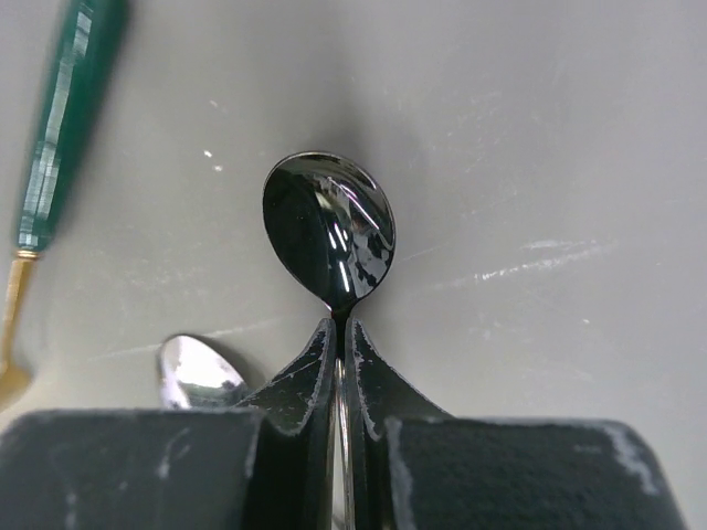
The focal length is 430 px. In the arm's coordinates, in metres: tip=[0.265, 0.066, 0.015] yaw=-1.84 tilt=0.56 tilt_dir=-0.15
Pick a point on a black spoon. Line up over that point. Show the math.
Black spoon: at (328, 236)
Spot straight below the gripper: (343, 322)
Offset right in the picture ≈ -0.003 m
Offset up in the picture ≈ 0.036 m
Picture right, in the arm's axes = (cos(yaw), sin(yaw)) = (cos(-1.84), sin(-1.84)) = (-0.266, -0.964)
Picture up, in the arm's axes = (-sin(yaw), cos(yaw)) = (0.964, -0.266)
Move = offset right × picture right + offset up × picture up = -0.003 × (-0.266, -0.964) + 0.036 × (0.964, -0.266) = (0.036, -0.007) m
Target = tip + move = (0.265, 0.066) + (0.036, -0.007) = (0.301, 0.059) m
Distance to move = √(0.036² + (-0.007)²) = 0.037 m
Lined up to begin with (within 0.02 m)? 0.037 ≥ 0.02, so no
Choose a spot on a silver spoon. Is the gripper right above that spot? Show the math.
Silver spoon: at (200, 370)
Spot straight below the gripper: (343, 322)
Offset right in the picture ≈ -0.053 m
Offset up in the picture ≈ -0.021 m
Picture right, in the arm's axes = (cos(yaw), sin(yaw)) = (cos(-1.84), sin(-1.84)) = (-0.266, -0.964)
Picture up, in the arm's axes = (-sin(yaw), cos(yaw)) = (0.964, -0.266)
Move = offset right × picture right + offset up × picture up = -0.053 × (-0.266, -0.964) + (-0.021) × (0.964, -0.266) = (-0.006, 0.057) m
Target = tip + move = (0.265, 0.066) + (-0.006, 0.057) = (0.259, 0.123) m
Distance to move = √((-0.006)² + 0.057²) = 0.057 m
Lined up (within 0.02 m)? 0.057 ≥ 0.02, so no
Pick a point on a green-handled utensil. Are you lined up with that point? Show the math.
Green-handled utensil: at (61, 123)
Spot straight below the gripper: (343, 322)
Offset right in the picture ≈ -0.080 m
Offset up in the picture ≈ 0.066 m
Picture right, in the arm's axes = (cos(yaw), sin(yaw)) = (cos(-1.84), sin(-1.84)) = (-0.266, -0.964)
Picture up, in the arm's axes = (-sin(yaw), cos(yaw)) = (0.964, -0.266)
Move = offset right × picture right + offset up × picture up = -0.080 × (-0.266, -0.964) + 0.066 × (0.964, -0.266) = (0.085, 0.060) m
Target = tip + move = (0.265, 0.066) + (0.085, 0.060) = (0.350, 0.126) m
Distance to move = √(0.085² + 0.060²) = 0.104 m
Lined up (within 0.02 m)? 0.104 ≥ 0.02, so no
